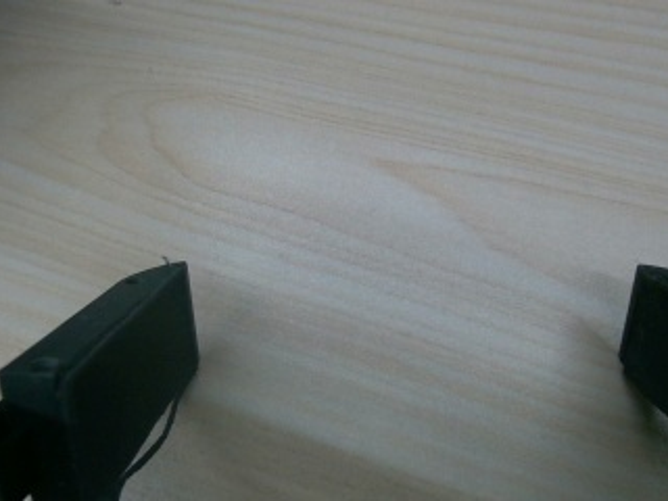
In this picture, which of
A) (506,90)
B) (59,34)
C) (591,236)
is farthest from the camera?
(59,34)

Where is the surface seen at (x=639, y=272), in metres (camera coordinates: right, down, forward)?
(0.054, 0.004, 0.076)

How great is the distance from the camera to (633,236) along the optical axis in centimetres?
10.7

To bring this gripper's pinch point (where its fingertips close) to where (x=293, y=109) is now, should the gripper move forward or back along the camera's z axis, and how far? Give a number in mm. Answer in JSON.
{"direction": "forward", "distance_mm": 22}

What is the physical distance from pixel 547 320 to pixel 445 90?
7.3 cm

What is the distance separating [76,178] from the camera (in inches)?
4.99

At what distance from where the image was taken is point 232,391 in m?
0.098

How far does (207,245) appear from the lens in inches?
4.50

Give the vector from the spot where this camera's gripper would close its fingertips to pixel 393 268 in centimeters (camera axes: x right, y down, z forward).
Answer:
(-0.3, -0.2, -0.4)

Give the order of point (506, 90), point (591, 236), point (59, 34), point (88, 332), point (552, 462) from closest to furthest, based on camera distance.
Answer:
point (88, 332), point (552, 462), point (591, 236), point (506, 90), point (59, 34)

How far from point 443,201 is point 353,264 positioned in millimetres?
29

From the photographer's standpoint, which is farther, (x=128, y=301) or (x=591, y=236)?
(x=591, y=236)

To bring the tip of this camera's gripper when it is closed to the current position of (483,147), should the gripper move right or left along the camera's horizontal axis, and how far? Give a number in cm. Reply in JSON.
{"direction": "right", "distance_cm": 2.4}

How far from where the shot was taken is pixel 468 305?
0.102 metres

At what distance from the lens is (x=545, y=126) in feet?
0.408

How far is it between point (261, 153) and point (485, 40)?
81 mm

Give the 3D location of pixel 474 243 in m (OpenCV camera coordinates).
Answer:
(0.035, -0.002, 0.109)

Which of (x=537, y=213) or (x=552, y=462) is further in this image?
(x=537, y=213)

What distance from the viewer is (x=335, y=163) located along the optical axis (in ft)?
0.404

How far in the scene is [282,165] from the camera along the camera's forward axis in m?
0.124

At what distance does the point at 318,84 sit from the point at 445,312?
0.079 m

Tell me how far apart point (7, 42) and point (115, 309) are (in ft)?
0.450

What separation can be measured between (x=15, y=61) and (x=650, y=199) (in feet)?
0.630

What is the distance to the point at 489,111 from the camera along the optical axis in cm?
12.8

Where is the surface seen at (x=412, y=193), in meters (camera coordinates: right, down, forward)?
(0.020, -0.015, 0.117)

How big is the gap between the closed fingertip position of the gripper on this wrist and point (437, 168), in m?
0.032
